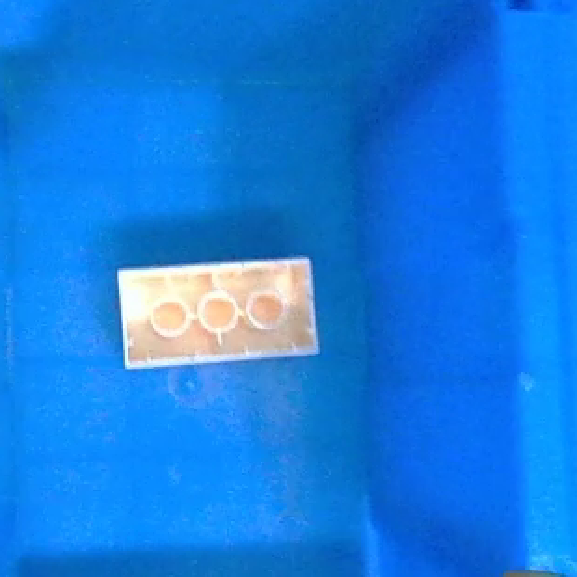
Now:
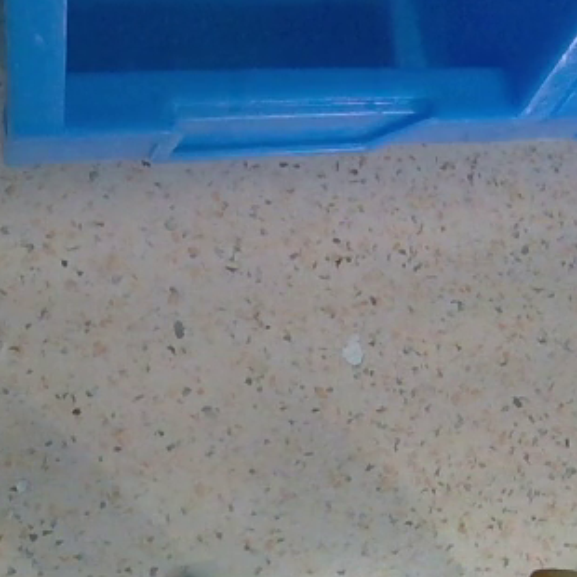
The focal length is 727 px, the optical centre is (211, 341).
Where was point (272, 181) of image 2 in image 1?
out of view
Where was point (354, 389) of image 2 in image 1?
out of view
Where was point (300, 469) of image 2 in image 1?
out of view
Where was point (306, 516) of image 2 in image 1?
out of view
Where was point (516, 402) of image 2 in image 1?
out of view
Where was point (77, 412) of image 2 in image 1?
out of view
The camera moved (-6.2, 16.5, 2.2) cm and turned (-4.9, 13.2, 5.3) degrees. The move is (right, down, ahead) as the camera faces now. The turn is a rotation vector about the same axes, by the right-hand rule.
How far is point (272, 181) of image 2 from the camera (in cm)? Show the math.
In image 1: out of view, so can't triangulate
Depth by eye ≈ 24.3 cm
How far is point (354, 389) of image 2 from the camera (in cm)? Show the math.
In image 1: out of view, so can't triangulate
Depth by eye ≈ 25.3 cm
